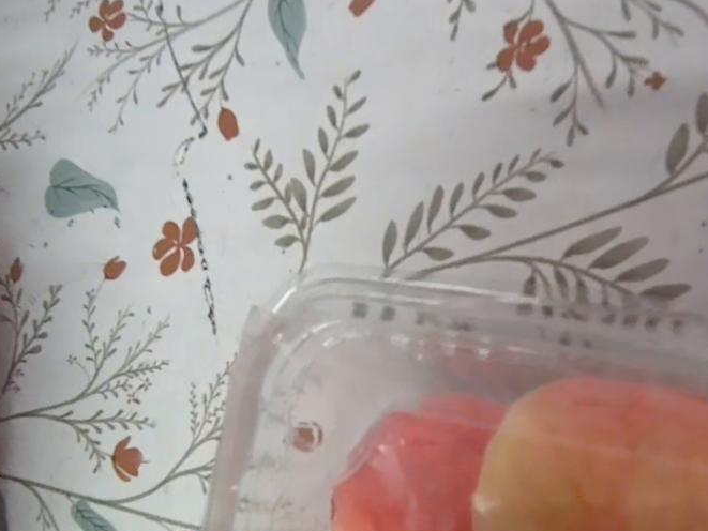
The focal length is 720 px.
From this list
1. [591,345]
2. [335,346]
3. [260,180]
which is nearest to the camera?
[591,345]

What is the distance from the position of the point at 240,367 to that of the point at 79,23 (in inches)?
5.20

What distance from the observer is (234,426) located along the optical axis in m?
0.196

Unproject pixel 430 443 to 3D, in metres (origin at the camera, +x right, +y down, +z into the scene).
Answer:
(0.014, 0.032, 0.132)

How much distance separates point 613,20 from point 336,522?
0.127 meters

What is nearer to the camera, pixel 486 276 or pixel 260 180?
pixel 486 276

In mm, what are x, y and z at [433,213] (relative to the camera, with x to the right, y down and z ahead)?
(20, -11, 187)

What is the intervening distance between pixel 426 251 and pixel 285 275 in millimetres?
41

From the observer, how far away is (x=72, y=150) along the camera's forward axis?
244 mm

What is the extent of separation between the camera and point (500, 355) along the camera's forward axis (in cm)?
17.0

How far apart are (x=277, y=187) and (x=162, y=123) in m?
0.049

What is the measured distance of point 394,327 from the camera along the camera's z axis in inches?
7.23

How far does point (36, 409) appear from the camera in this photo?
0.226 m

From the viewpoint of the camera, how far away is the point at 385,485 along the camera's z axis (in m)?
0.132

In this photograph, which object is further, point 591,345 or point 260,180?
point 260,180

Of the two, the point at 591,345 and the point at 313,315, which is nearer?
the point at 591,345

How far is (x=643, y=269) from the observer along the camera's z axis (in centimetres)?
16.3

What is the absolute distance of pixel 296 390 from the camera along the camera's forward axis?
7.50 inches

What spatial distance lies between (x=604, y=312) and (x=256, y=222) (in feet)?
0.322

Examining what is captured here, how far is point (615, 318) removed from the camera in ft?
0.531

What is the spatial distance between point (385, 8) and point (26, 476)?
17.1 centimetres

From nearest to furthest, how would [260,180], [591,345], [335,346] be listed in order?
[591,345]
[335,346]
[260,180]

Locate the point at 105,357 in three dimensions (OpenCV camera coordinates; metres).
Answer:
(-0.076, 0.027, 0.219)
